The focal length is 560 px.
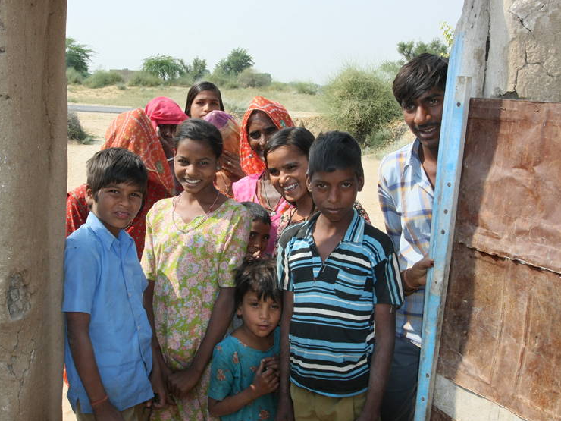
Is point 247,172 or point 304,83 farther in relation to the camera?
point 304,83

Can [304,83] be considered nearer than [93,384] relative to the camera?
No

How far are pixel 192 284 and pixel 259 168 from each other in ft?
4.02

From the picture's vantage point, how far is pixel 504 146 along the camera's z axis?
1.94 meters

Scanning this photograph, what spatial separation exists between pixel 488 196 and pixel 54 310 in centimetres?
166

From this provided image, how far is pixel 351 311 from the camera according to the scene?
2120 mm

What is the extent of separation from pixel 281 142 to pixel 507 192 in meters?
1.08

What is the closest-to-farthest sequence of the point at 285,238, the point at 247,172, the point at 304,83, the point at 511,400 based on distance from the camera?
the point at 511,400 < the point at 285,238 < the point at 247,172 < the point at 304,83

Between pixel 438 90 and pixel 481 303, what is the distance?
90 centimetres

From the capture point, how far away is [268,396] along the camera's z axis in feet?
7.91

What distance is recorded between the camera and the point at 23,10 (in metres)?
1.81

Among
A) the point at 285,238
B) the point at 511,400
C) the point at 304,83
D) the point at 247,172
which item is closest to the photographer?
the point at 511,400

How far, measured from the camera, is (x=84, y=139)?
14408 millimetres

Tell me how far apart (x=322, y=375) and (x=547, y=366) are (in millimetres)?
773

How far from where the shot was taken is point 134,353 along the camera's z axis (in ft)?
7.43

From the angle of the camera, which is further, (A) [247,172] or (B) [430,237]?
(A) [247,172]

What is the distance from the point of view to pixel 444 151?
2.06m

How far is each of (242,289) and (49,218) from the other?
2.76 ft

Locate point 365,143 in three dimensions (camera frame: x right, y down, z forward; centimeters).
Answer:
(240, -189, 1580)

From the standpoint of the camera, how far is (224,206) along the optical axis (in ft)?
8.23

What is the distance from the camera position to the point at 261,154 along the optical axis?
338 centimetres

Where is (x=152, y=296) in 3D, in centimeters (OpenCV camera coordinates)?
(-57, 38, 247)

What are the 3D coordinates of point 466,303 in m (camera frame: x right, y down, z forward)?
(0.68, 0.34, 2.08)
